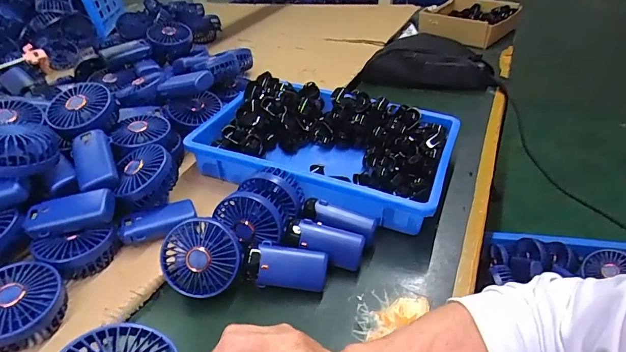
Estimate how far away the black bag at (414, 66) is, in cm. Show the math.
Endpoints: (353, 79), (499, 84)
Physical size ~ 33.6 cm
Size in pixels = sqrt((499 - 353)**2 + (84 - 79)**2) = 146 px
Focal length ~ 410 px
Distance from the camera = focal length * physical size / size in pixels = 410 * 33.6 / 146 = 94.4 cm
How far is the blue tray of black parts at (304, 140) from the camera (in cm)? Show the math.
Endpoints: (185, 137), (437, 208)
Physical size ~ 41.1 cm
Size in pixels = sqrt((437 - 185)**2 + (208 - 137)**2) = 262 px
Distance from the camera = focal length * physical size / size in pixels = 410 * 41.1 / 262 = 64.3 cm
